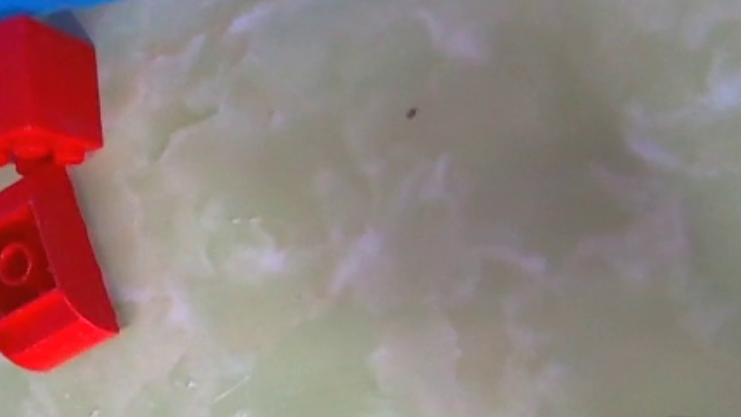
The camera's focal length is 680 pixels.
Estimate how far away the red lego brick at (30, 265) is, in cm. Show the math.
Actual size ≈ 6.0 cm
Opposite edges: (5, 188), (63, 362)
Apparent size = √((63 − 5)² + (362 − 188)²) = 183 px
Depth = focal length × actual size / apparent size = 680 × 6.0 / 183 = 22.3 cm
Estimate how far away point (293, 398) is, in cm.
20.4
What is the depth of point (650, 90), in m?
0.19
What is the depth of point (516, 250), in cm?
19.2
